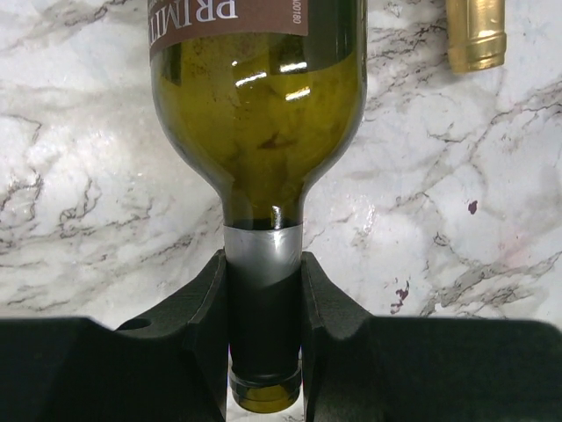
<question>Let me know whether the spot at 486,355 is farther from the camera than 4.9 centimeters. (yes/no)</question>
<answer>no</answer>
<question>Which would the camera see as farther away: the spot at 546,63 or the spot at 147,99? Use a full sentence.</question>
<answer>Seen from the camera, of the spot at 546,63 and the spot at 147,99 the further one is the spot at 546,63.</answer>
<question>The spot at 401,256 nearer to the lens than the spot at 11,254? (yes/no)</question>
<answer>no</answer>
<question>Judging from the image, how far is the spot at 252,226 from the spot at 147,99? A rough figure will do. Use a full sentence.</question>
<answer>The spot at 252,226 and the spot at 147,99 sit about 11 centimeters from each other.</answer>
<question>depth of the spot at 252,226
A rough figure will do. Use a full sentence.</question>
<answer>From the look of it, the spot at 252,226 is 11 centimeters from the camera.</answer>
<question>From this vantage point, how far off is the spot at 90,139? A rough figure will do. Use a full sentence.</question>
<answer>From the viewpoint of this photo, the spot at 90,139 is 18 centimeters away.</answer>
